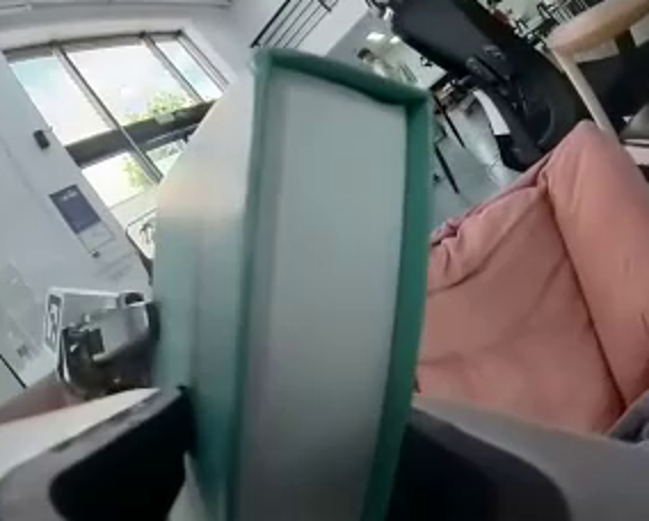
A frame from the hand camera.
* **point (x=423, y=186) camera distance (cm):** 8
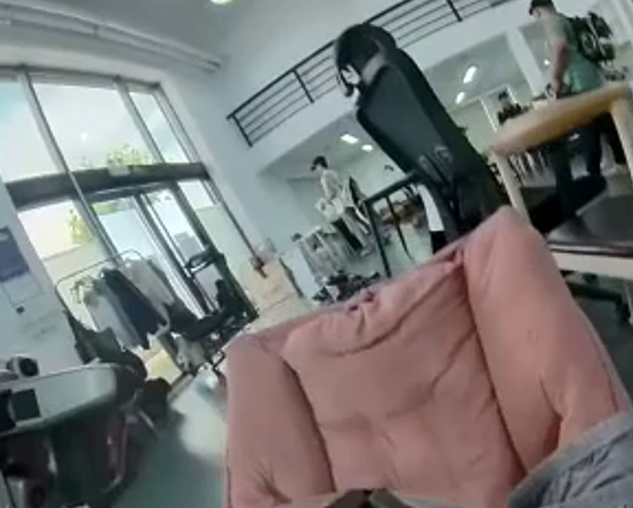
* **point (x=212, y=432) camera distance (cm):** 221
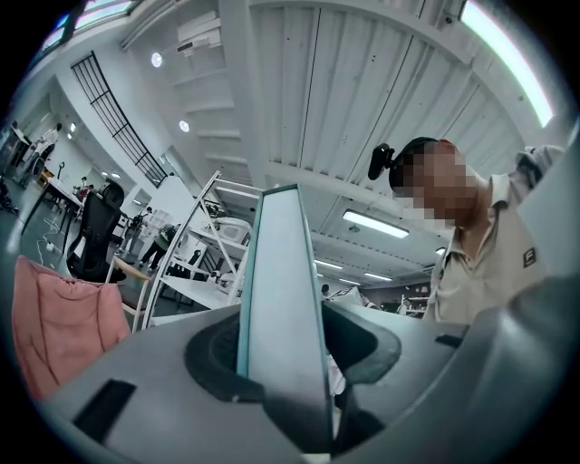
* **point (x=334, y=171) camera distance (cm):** 181
